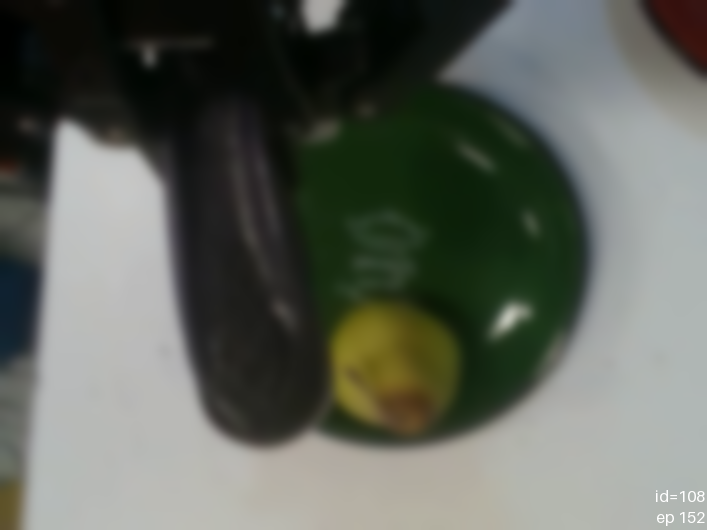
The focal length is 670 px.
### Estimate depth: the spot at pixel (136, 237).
43.8 cm

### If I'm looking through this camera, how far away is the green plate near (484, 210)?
40.1 cm

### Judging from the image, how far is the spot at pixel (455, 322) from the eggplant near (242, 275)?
27.8 cm

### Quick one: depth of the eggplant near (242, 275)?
15.5 cm

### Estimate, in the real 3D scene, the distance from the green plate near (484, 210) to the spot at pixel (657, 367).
14.3 cm

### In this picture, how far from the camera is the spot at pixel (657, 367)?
41.0 cm

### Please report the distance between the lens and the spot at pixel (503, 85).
39.4 cm

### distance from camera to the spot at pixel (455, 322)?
41.6 cm

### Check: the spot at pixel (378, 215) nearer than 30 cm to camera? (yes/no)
no

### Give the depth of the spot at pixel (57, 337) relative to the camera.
45.6 cm

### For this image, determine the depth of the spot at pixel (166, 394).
45.4 cm

